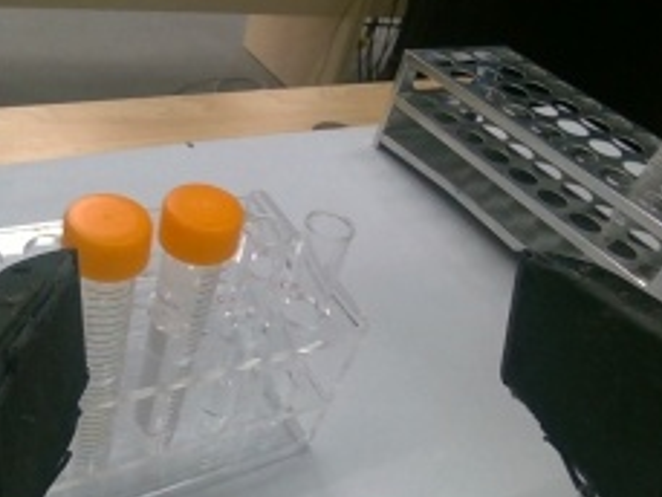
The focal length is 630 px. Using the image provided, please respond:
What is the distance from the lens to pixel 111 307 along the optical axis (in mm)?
147

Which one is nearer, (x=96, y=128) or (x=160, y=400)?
(x=160, y=400)

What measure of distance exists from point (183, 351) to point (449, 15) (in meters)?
1.487

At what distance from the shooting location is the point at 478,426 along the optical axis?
29.2cm

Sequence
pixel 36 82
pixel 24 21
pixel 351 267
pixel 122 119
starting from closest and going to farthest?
pixel 351 267 → pixel 122 119 → pixel 36 82 → pixel 24 21

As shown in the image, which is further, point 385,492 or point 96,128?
point 96,128

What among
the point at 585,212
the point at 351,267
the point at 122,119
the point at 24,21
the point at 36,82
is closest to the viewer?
the point at 351,267

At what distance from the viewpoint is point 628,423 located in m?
0.080

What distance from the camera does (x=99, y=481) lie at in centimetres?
20.8

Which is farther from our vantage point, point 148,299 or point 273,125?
point 273,125

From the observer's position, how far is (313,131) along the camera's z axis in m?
0.470

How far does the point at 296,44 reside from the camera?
210.3 cm

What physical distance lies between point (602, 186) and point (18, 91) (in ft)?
5.747

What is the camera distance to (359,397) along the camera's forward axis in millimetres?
283

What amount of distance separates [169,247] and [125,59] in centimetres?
209.4

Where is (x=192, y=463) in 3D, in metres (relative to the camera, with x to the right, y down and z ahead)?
(-0.052, 0.080, 0.226)

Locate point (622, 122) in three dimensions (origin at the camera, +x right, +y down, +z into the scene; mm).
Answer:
(178, -77, 425)

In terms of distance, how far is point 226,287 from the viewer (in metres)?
0.208

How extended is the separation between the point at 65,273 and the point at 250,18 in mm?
2449

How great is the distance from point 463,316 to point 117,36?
215.0 centimetres

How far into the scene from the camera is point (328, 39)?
191.8 cm

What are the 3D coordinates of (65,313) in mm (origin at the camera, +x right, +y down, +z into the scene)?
(-35, 9, 79)

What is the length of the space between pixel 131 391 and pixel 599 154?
0.303m
